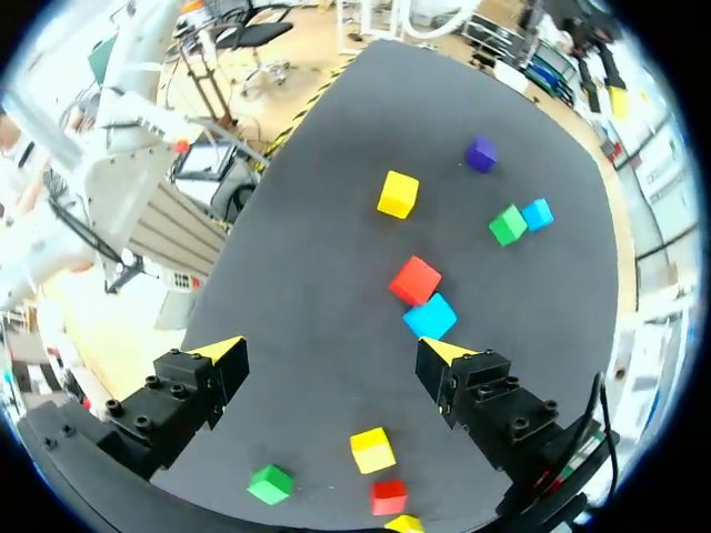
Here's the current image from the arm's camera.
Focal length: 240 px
sensor-to-point (421,400) distance: 17.8 centimeters.
lens-to-red cube at (417,281) distance: 17.7 centimeters.
closest between point (292,224) and point (407,393): Point (407,393).
